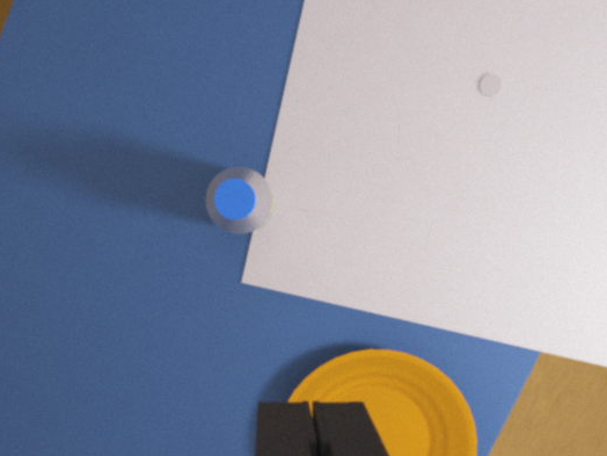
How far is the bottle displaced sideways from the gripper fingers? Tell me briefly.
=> Roughly 32 millimeters to the left for the bottle.
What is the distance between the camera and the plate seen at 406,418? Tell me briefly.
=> 501 millimeters.
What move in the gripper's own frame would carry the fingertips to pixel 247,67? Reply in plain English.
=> Looks like 31 millimeters to the left, 190 millimeters up and 369 millimeters forward.
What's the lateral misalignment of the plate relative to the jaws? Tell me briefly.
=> 122 millimeters to the right, roughly.
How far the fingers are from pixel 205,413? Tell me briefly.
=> About 401 millimeters.
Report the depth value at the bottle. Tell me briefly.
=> 377 millimeters or so.
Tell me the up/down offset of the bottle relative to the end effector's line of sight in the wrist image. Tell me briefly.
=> Around 65 millimeters up, I think.
